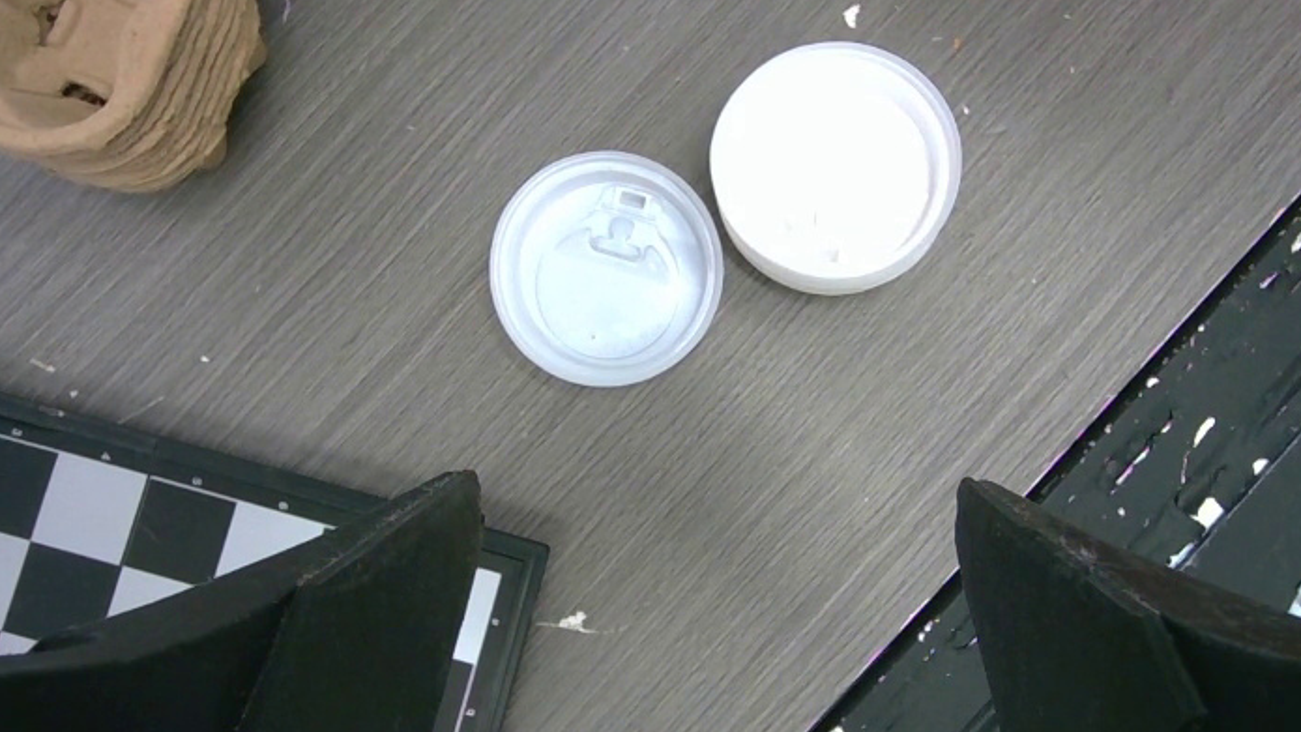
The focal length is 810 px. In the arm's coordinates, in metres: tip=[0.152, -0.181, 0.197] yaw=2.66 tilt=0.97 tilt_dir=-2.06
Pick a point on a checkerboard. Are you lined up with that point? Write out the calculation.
Checkerboard: pixel (77, 536)
Spot straight below the gripper: (718, 479)
Offset right in the image ≈ -0.246 m
Offset up in the image ≈ -0.023 m
Image right, in the arm's axes = (cos(yaw), sin(yaw)) = (cos(2.66), sin(2.66)) = (-0.886, 0.463)
Image up, in the arm's axes = (-sin(yaw), cos(yaw)) = (-0.463, -0.886)
Move = offset right × image right + offset up × image up = -0.246 × (-0.886, 0.463) + (-0.023) × (-0.463, -0.886) = (0.229, -0.094) m
Target = tip + move = (0.152, -0.181) + (0.229, -0.094) = (0.381, -0.275) m
Distance to move = √(0.229² + (-0.094)²) = 0.248 m
Lined up (within 0.02 m)? 0.248 ≥ 0.02, so no
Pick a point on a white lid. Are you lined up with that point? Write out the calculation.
White lid: pixel (605, 266)
Spot straight below the gripper: (718, 479)
Offset right in the image ≈ -0.046 m
Offset up in the image ≈ 0.086 m
Image right, in the arm's axes = (cos(yaw), sin(yaw)) = (cos(2.66), sin(2.66)) = (-0.886, 0.463)
Image up, in the arm's axes = (-sin(yaw), cos(yaw)) = (-0.463, -0.886)
Move = offset right × image right + offset up × image up = -0.046 × (-0.886, 0.463) + 0.086 × (-0.463, -0.886) = (0.001, -0.097) m
Target = tip + move = (0.152, -0.181) + (0.001, -0.097) = (0.153, -0.278) m
Distance to move = √(0.001² + (-0.097)²) = 0.097 m
Lined up (within 0.02 m)? 0.097 ≥ 0.02, so no
